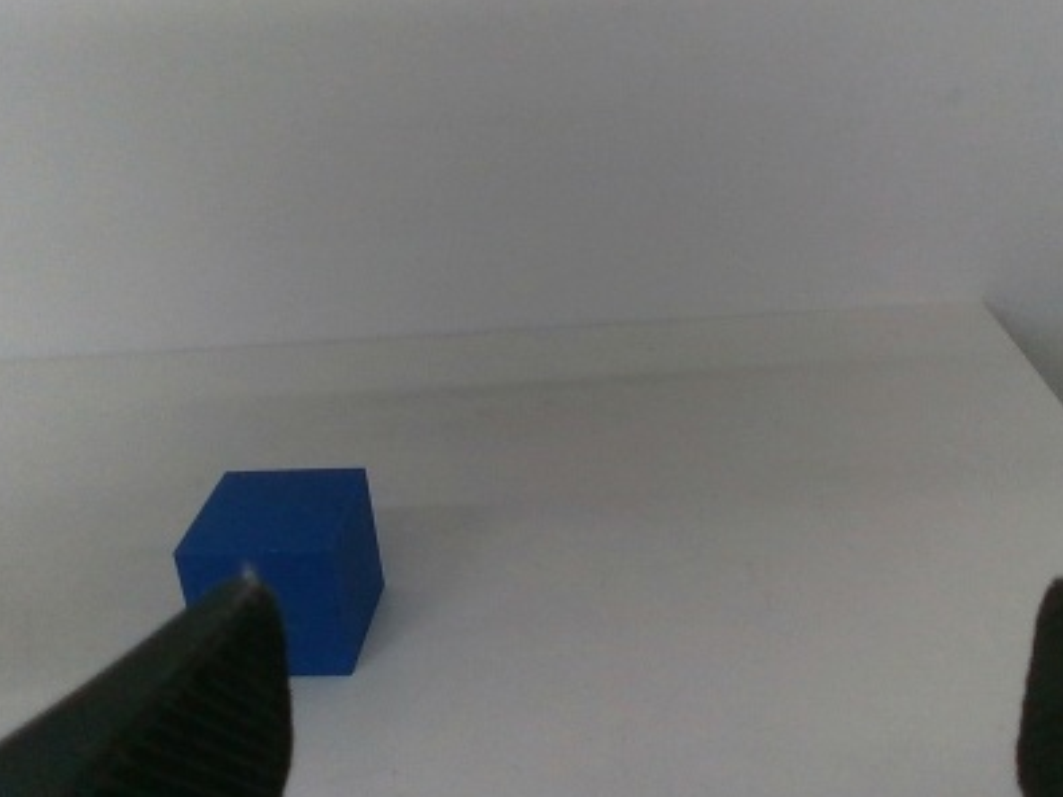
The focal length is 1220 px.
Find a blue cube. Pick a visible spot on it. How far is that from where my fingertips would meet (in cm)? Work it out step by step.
Where the fingertips would meet: at (660, 666), depth ≈ 11.9 cm
Blue cube: at (283, 523), depth ≈ 40.1 cm
Forward = object depth - fingertip depth = 40.1 - 11.9 = 28.2 cm
Right of the fingertips ≈ -10.8 cm
Down from the fingertips ≈ 2.8 cm
Distance = √(forward² + right² + down²) = √(28.2² + (-10.8)² + 2.8²) = 30.3 cm
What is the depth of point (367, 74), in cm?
60.9
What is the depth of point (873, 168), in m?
0.636
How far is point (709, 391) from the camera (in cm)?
58.4
